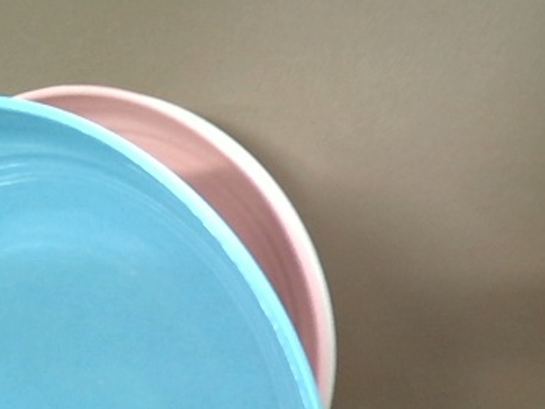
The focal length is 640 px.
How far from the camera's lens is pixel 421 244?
9.47 inches

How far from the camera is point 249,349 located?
17.6 centimetres

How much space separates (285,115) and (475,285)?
0.331 ft

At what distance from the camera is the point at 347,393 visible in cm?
25.2

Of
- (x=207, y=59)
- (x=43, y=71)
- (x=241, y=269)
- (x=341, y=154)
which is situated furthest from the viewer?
(x=43, y=71)

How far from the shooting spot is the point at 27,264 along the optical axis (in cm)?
19.8

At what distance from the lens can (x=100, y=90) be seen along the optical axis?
257 mm

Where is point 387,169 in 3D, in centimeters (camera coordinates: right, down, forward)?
(4.5, -1.4, 24.5)

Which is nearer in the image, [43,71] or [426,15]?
[426,15]

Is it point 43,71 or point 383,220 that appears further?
point 43,71

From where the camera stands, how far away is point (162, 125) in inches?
9.89

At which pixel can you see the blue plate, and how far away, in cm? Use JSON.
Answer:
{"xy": [61, 367], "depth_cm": 20.2}

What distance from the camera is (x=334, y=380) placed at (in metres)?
0.254

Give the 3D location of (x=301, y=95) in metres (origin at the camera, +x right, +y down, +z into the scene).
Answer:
(0.012, -0.043, 0.257)

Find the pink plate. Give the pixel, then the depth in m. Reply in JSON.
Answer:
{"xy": [277, 236], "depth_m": 0.239}

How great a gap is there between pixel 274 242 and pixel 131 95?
0.077 metres

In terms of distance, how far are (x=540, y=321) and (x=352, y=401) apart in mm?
83

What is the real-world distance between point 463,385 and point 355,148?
0.102 metres

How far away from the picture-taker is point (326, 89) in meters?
0.254
